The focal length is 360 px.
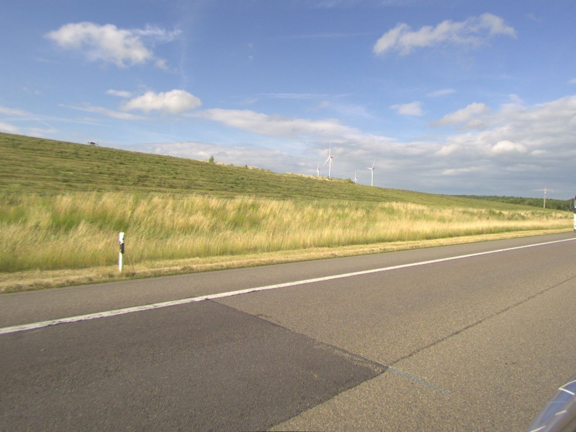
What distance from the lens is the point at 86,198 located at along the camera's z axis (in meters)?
22.1

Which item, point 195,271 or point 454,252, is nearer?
point 195,271

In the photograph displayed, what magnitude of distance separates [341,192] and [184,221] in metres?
48.9

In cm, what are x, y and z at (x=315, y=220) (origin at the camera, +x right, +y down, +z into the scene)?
(221, 39, 2915)

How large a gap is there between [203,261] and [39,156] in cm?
4161

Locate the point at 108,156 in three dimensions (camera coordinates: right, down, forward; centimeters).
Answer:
(-2790, -898, 5510)

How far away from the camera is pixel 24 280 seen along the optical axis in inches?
310

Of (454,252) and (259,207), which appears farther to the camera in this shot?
(259,207)

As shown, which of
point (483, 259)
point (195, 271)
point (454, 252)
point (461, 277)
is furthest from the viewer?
point (454, 252)

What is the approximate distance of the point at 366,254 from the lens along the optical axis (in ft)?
45.2

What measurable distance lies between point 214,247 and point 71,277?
243 inches

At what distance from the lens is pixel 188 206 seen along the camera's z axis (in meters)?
25.1

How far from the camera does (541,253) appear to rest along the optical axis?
14.1 meters

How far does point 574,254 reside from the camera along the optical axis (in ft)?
45.4

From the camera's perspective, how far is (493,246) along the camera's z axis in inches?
678

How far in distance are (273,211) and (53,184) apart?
691 inches

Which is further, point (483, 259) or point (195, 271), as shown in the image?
point (483, 259)

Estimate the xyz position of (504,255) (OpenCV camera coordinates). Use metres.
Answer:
(7.99, 1.40, 13.27)

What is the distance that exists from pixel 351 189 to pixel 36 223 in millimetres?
66473

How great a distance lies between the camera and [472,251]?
1479 cm

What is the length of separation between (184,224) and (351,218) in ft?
54.7

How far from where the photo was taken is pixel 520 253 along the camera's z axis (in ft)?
45.0

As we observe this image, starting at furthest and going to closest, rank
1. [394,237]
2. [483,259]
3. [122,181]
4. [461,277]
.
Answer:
[122,181] → [394,237] → [483,259] → [461,277]
